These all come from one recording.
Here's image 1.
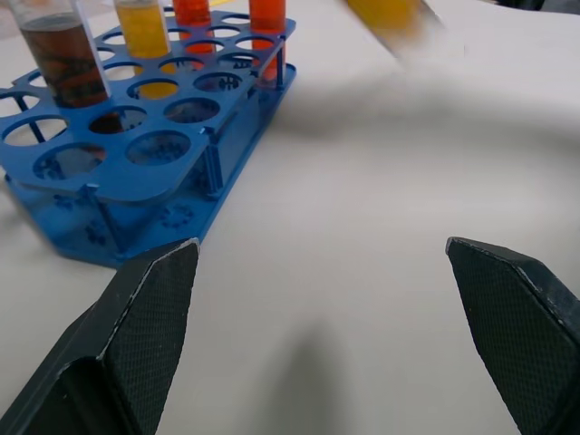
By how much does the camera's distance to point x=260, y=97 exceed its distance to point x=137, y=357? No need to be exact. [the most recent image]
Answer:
Around 20 cm.
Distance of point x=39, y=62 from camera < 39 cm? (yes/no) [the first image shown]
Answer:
Yes.
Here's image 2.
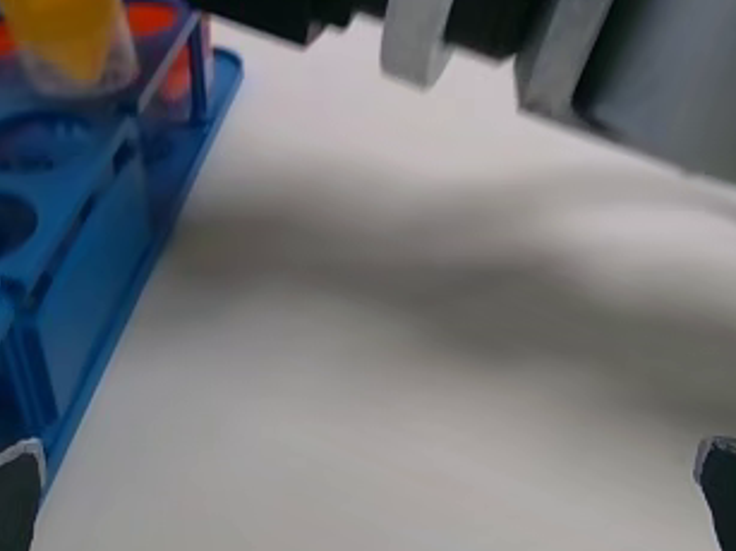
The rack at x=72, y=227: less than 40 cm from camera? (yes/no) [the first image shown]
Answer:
Yes.
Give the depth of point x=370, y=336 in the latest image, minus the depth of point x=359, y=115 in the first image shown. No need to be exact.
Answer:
-4 cm.
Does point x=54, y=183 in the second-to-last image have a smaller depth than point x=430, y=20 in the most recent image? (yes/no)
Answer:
Yes.
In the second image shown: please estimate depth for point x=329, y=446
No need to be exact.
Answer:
Around 20 cm.
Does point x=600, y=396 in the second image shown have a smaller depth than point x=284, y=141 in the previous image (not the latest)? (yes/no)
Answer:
Yes.
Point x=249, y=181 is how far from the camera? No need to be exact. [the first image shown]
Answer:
Around 21 cm.
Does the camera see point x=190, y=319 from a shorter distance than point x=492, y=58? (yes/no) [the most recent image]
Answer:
No.
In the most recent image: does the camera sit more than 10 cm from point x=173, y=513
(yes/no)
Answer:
Yes.
